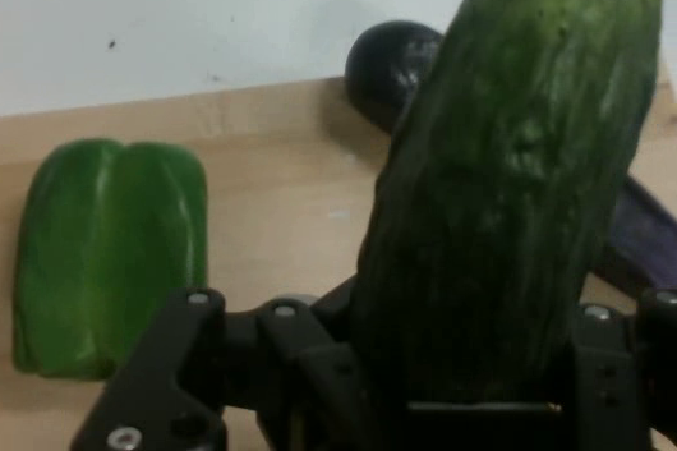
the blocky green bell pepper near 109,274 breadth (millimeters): 61
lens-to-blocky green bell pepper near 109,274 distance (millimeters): 242
